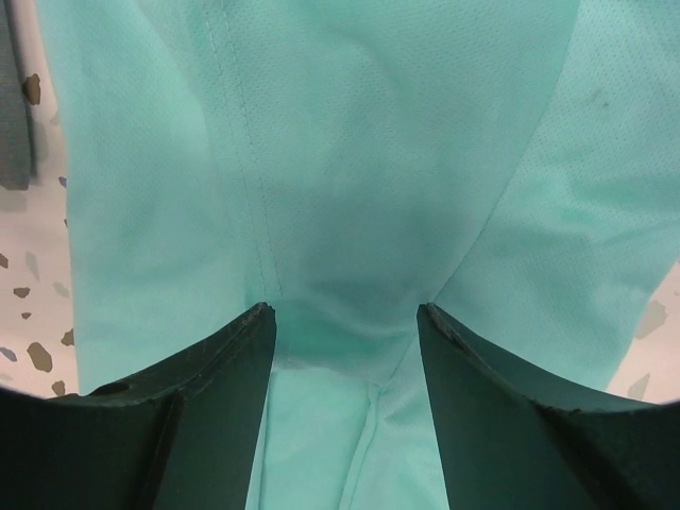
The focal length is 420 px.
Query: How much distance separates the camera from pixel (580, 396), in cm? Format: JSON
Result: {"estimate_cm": 6.7}
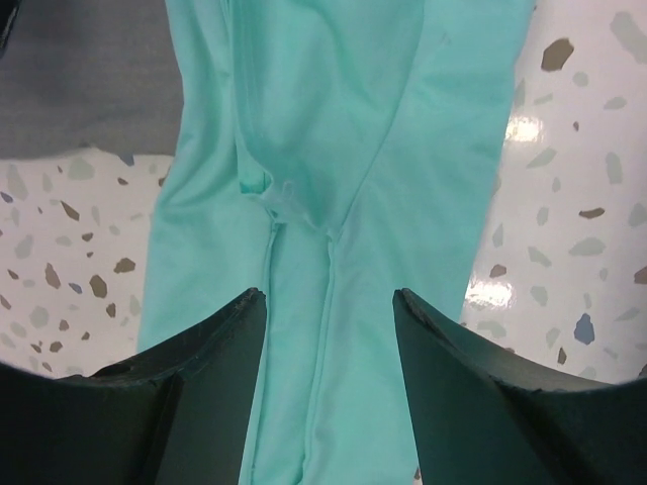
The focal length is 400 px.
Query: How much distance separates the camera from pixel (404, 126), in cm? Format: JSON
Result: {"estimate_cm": 24.0}
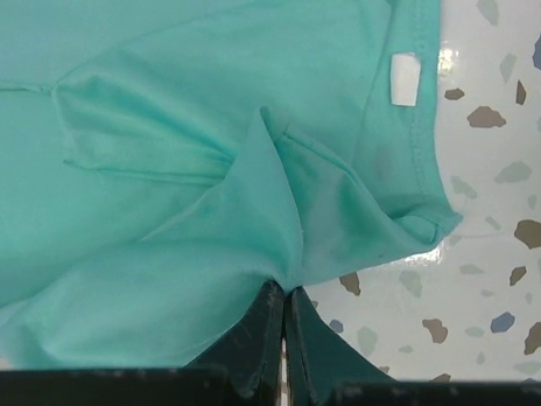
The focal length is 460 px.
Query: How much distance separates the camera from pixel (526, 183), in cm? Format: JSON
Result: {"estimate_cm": 25.6}
